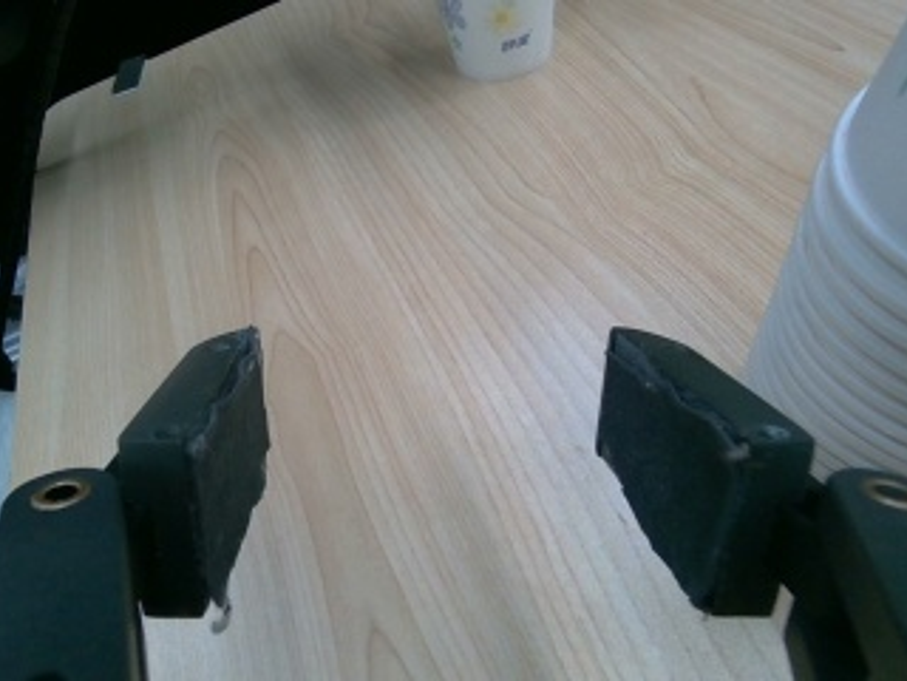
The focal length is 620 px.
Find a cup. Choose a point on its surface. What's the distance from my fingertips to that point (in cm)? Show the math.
Where the fingertips would meet: pixel (433, 376), depth ≈ 11.2 cm
Cup: pixel (500, 29), depth ≈ 30.6 cm
Forward = object depth - fingertip depth = 30.6 - 11.2 = 19.4 cm
Right of the fingertips ≈ 4.9 cm
Down from the fingertips ≈ -16.1 cm
Total distance = √(forward² + right² + down²) = √(19.4² + 4.9² + (-16.1)²) = 25.7 cm
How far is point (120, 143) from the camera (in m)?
0.398
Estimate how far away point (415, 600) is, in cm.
18.3
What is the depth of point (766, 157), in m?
0.251
